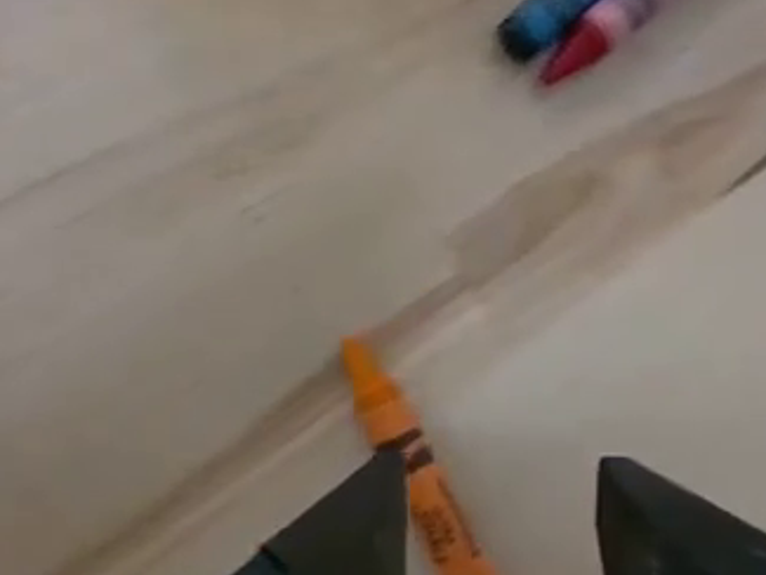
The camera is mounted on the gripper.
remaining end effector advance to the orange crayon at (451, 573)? Roughly 1.0 centimetres ahead of the tips.
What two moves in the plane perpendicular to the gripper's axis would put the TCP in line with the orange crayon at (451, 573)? Move 0.8 centimetres left and 2.2 centimetres down.
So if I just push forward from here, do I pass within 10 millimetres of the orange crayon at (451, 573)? nope
